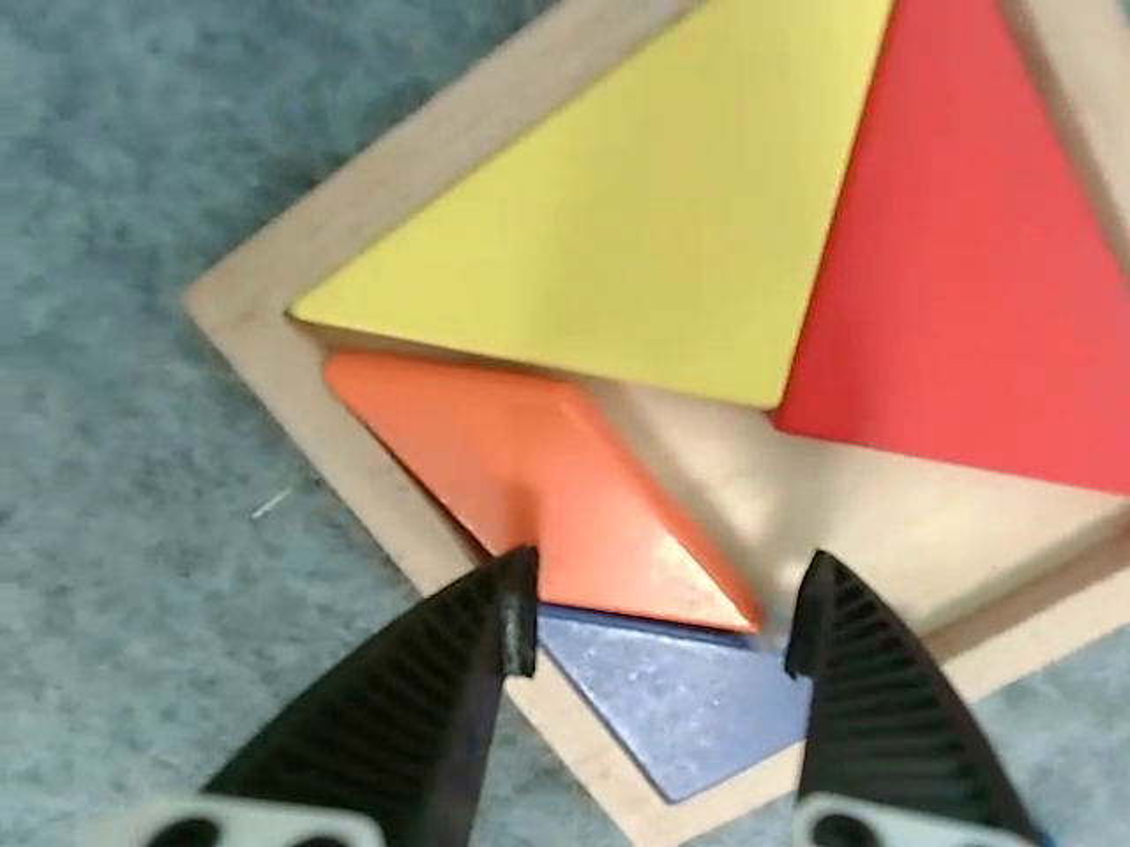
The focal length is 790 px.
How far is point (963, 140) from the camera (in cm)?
10.1
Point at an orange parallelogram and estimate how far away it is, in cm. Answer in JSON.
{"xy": [549, 475], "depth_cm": 11.6}
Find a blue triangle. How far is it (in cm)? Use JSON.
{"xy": [682, 697], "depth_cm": 12.8}
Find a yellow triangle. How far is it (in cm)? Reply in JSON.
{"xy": [670, 212], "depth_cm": 10.3}
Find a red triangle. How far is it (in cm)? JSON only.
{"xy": [971, 265], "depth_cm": 10.6}
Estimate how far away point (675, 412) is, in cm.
12.0
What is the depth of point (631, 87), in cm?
9.9
